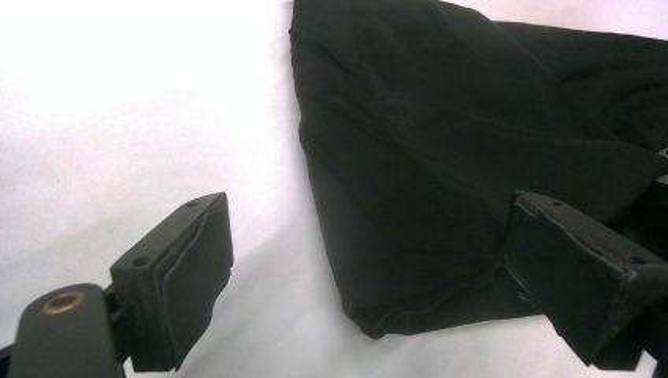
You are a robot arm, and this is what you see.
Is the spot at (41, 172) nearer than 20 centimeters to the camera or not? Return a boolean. true
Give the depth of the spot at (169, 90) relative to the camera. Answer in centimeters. 15.5
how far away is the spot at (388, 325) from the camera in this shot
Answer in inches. 4.7
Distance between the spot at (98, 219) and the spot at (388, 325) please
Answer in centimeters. 11.1
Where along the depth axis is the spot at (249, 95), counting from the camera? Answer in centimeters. 16.5
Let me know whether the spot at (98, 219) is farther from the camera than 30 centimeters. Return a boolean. false
